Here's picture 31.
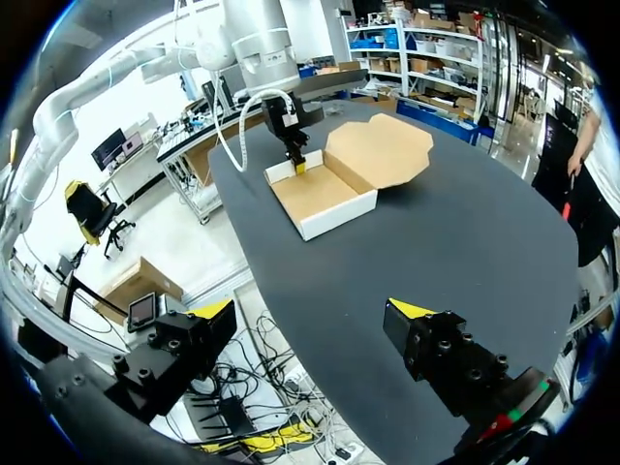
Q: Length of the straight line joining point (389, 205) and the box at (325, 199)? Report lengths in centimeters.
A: 12.5 cm.
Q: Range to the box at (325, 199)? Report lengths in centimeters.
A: 39.2 cm.
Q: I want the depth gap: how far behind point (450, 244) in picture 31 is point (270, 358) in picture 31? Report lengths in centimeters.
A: 58.2 cm.
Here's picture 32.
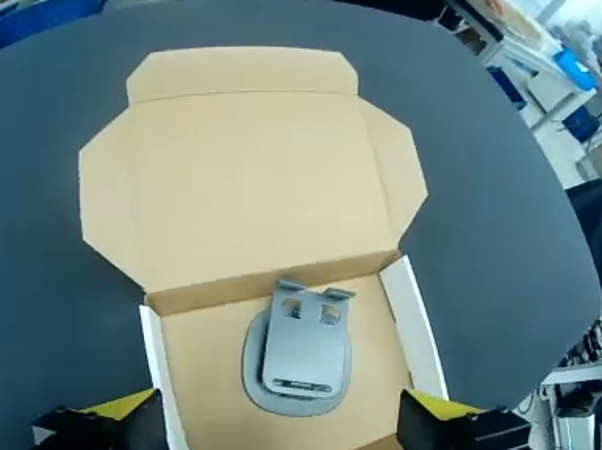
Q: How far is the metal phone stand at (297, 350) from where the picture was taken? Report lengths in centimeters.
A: 22.5 cm.
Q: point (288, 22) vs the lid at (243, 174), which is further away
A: Point (288, 22).
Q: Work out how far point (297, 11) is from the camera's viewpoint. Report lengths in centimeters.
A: 47.7 cm.
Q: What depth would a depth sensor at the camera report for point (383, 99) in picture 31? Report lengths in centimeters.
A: 196.1 cm.
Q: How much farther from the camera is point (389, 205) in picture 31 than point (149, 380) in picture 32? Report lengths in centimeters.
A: 15.2 cm.
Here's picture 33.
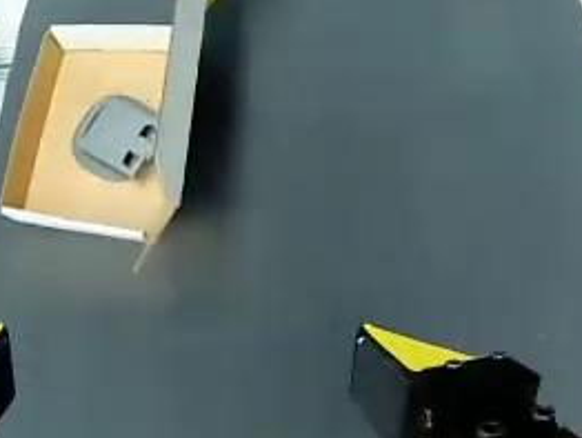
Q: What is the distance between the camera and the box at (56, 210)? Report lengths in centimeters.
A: 40.4 cm.
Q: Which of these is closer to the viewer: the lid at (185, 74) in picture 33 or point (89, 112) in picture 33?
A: The lid at (185, 74) in picture 33.
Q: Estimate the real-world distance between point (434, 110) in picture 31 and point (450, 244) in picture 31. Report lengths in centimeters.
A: 259.9 cm.
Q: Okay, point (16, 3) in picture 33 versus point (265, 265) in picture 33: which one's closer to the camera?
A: Point (265, 265) in picture 33.
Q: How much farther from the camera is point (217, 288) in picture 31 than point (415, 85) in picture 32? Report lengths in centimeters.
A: 71.2 cm.
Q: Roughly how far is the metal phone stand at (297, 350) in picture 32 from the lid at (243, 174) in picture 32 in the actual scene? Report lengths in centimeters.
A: 13.3 cm.
